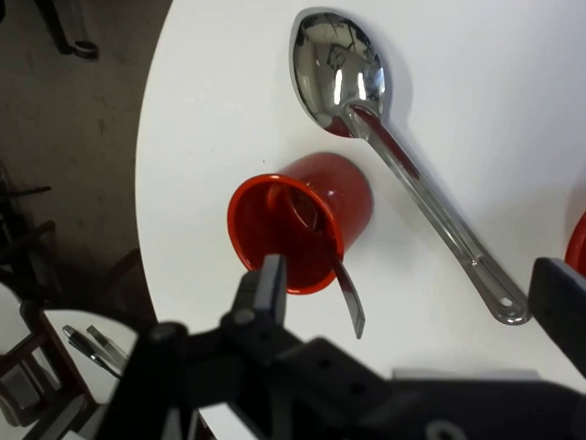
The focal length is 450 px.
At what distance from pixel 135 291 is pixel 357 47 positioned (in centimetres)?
158.0

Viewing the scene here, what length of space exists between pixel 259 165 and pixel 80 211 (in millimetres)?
1523

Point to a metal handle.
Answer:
(351,299)

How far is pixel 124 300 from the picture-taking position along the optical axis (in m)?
1.761

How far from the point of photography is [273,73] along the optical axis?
35.5cm

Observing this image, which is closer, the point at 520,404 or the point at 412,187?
the point at 520,404

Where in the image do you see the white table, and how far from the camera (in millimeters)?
(206, 121), 408 millimeters

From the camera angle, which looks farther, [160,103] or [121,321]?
[121,321]

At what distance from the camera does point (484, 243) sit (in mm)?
323

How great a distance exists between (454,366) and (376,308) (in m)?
0.083

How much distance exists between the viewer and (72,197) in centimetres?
171.1

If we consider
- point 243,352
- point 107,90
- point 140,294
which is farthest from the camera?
point 140,294

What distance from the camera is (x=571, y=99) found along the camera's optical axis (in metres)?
0.261

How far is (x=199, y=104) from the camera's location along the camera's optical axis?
1.323ft

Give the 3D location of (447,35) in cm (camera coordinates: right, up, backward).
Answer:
(9.9, 11.9, -28.2)

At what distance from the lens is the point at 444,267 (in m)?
0.347

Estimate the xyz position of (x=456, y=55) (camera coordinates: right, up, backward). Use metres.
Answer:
(0.106, 0.106, -0.284)

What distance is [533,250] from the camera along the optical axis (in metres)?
0.308

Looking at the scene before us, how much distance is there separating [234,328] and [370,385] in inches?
1.60
